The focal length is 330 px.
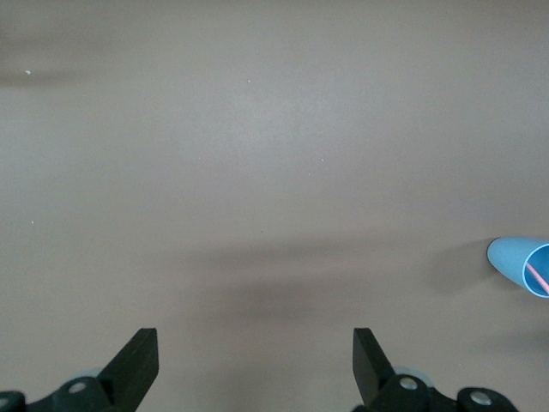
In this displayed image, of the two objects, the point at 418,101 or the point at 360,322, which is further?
the point at 360,322

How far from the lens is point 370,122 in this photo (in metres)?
0.527

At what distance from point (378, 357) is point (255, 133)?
0.453m

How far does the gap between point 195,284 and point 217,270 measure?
47mm

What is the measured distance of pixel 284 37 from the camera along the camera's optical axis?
20.02 inches

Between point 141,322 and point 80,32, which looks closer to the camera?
point 80,32

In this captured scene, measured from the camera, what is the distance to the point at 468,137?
52.8 centimetres

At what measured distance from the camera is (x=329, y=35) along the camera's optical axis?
507 mm

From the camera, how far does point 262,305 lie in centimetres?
57.7

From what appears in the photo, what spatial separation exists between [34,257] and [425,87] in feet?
2.332

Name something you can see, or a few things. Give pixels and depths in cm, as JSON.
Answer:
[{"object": "cup", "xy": [520, 260], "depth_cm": 47.4}]

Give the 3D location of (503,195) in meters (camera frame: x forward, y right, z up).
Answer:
(0.542, 0.371, 0.024)

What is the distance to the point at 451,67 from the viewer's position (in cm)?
51.2

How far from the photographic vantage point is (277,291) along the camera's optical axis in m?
0.573

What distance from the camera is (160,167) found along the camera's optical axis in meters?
0.543

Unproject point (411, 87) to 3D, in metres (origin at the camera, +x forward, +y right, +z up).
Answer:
(0.517, 0.210, 0.192)

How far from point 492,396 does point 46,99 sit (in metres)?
0.654
